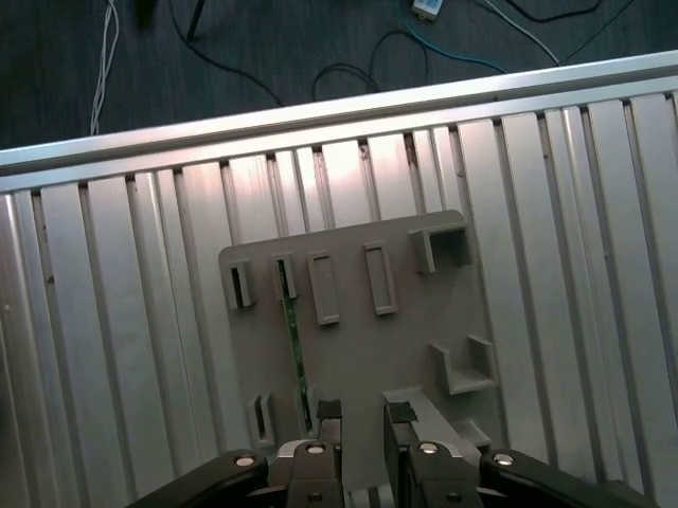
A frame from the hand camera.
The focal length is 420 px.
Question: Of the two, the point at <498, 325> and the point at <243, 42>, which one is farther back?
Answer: point at <243, 42>

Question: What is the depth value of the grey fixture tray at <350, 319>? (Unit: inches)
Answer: 13.7

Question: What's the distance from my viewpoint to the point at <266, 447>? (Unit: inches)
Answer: 13.5

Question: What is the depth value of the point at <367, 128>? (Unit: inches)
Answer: 14.1

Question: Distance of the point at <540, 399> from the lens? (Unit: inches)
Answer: 14.2

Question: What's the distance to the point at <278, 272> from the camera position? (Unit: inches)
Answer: 12.8

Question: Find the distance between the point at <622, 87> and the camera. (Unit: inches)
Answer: 14.4

